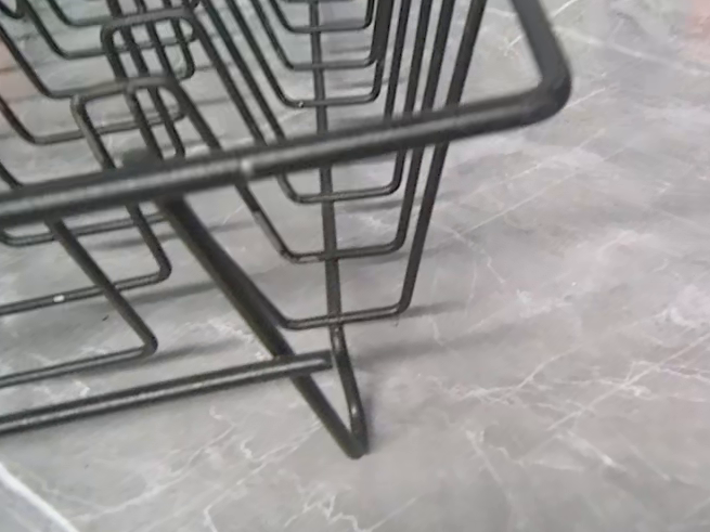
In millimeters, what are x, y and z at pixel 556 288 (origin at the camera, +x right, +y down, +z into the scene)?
(67, 7, 232)

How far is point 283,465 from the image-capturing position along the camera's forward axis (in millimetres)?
214

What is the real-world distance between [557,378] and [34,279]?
0.18 m

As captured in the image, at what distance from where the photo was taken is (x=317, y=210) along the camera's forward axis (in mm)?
283

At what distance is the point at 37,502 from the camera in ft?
0.74

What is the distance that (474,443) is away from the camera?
0.665 ft

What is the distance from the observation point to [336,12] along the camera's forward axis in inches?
14.88

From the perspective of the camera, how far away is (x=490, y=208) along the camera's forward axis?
264 mm

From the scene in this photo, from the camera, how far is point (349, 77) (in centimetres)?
33.8

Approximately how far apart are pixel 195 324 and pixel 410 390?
78 millimetres

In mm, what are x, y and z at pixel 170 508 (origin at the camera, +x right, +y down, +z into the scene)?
(-46, 62, 214)

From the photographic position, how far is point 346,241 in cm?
26.9

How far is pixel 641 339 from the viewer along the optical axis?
8.29 inches

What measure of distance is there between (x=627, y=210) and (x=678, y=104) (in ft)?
0.21

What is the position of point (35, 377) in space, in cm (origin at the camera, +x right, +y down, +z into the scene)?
(-9.2, 3.2, 25.4)

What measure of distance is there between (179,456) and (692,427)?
14.6 cm
